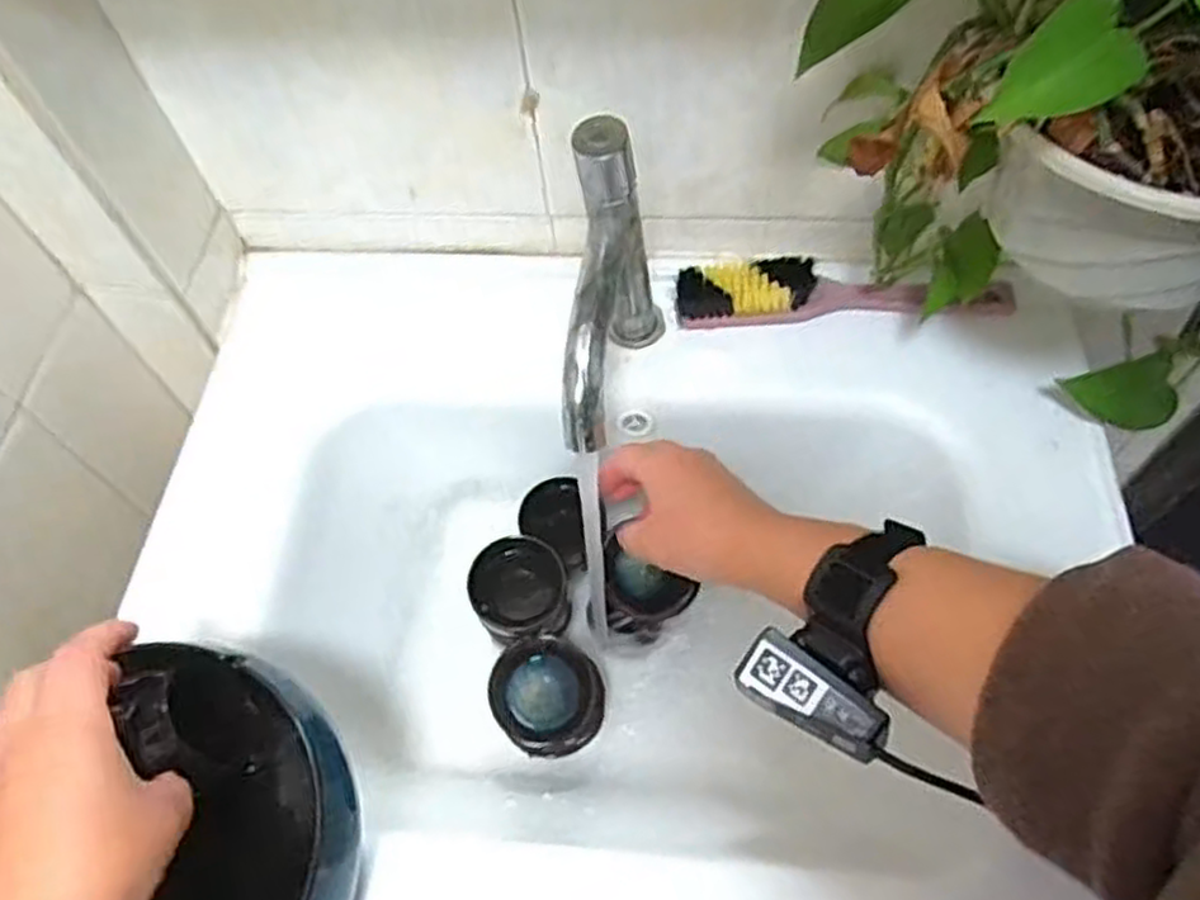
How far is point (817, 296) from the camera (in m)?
0.575
